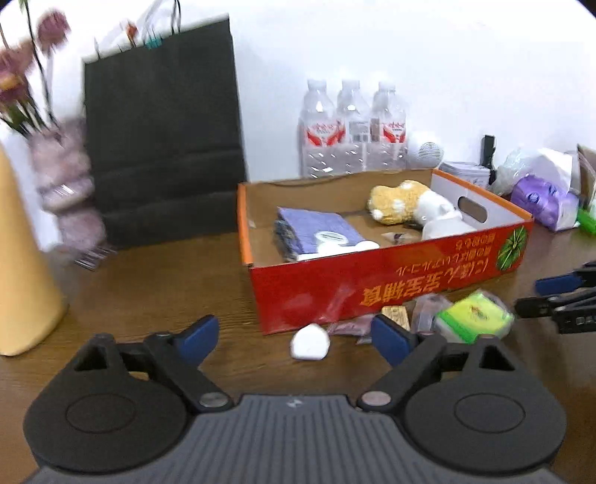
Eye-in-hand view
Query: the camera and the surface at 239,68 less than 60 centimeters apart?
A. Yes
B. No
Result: A
